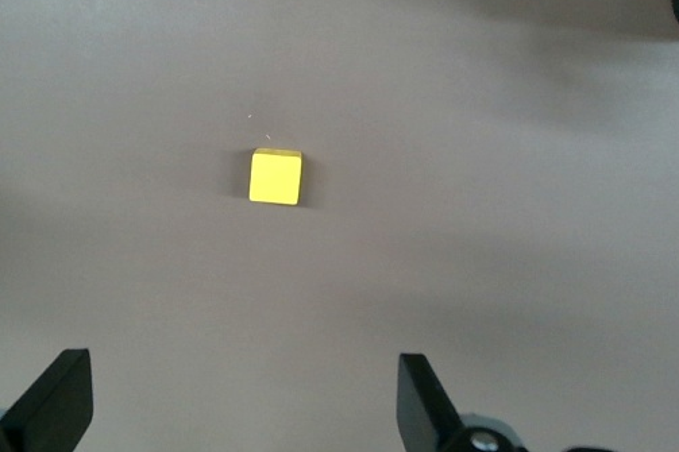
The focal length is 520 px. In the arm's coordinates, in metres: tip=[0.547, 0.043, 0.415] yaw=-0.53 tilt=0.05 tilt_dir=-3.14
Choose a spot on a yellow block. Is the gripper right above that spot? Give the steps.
Yellow block: at (276, 167)
Going straight down, the gripper lands at: (287, 182)
Error right in the picture ~ -0.011 m
Error up in the picture ~ 0.015 m
Picture right, in the arm's axes = (cos(yaw), sin(yaw)) = (cos(-0.53), sin(-0.53)) = (0.863, -0.506)
Picture up, in the arm's axes = (-sin(yaw), cos(yaw)) = (0.506, 0.863)
Move = error right * picture right + error up * picture up = -0.011 * (0.863, -0.506) + 0.015 * (0.506, 0.863) = (-0.002, 0.019) m
New position = tip + move = (0.547, 0.043) + (-0.002, 0.019) = (0.545, 0.062) m
Length of the move = sqrt((-0.002)**2 + 0.019**2) = 0.019 m
Lined up (within 0.02 m)? 0.019 < 0.02, so yes
